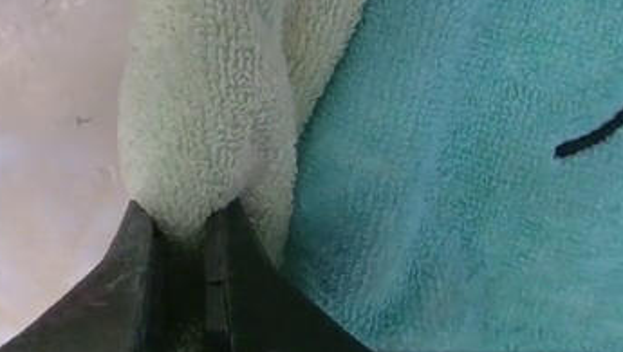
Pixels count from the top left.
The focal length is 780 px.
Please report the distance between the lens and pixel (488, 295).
16.9 centimeters
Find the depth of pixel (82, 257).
16.2 centimeters
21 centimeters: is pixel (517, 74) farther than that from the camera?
nope
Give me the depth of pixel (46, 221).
15.8 centimeters
